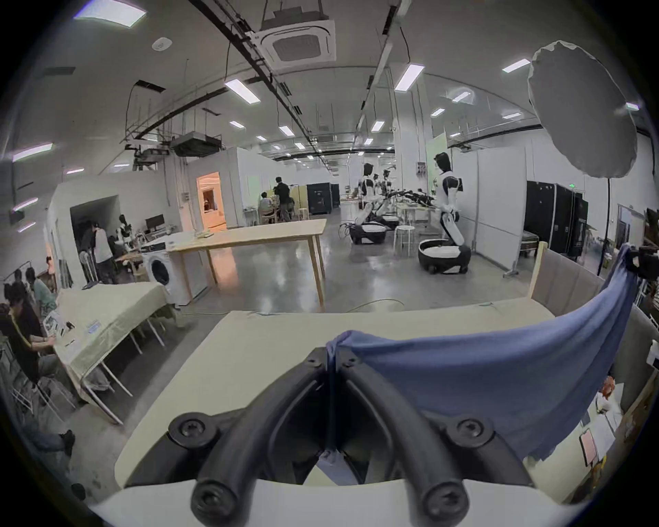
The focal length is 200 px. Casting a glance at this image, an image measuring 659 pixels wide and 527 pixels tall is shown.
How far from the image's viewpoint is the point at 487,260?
2503mm

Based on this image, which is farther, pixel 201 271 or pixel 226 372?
pixel 201 271

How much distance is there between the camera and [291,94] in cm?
503.1

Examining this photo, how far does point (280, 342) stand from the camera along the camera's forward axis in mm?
822

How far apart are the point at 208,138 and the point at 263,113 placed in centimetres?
225.3

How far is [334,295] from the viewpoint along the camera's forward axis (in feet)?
6.892

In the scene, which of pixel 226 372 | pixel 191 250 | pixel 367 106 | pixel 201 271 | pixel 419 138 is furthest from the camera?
pixel 367 106

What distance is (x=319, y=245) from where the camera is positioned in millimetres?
2321

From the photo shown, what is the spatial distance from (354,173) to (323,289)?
600.4 centimetres

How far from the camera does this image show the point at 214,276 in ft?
8.026

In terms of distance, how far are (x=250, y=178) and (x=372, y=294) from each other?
6427 mm

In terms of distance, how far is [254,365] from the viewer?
2.280 feet

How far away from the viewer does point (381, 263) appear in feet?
9.277

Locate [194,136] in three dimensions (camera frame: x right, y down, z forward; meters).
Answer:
(-3.947, -3.748, 3.988)

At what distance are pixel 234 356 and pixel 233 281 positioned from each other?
2172mm

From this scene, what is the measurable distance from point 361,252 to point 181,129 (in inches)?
292.47

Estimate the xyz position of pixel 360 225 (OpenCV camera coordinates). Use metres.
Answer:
(0.586, -0.730, 3.618)

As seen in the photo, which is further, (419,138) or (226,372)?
(419,138)

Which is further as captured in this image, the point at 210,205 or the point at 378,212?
the point at 210,205

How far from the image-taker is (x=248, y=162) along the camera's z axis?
238.86 inches

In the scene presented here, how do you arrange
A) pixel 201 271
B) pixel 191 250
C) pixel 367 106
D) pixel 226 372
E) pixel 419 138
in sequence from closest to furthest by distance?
pixel 226 372, pixel 191 250, pixel 201 271, pixel 419 138, pixel 367 106

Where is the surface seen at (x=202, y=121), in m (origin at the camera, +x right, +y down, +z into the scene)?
(-4.619, -5.183, 4.832)

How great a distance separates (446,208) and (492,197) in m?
1.188
